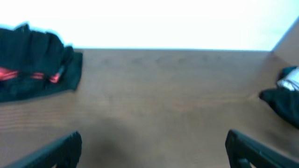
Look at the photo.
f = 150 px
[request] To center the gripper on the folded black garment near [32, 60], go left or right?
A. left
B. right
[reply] A. left
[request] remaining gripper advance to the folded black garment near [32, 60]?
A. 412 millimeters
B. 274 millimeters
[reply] B. 274 millimeters
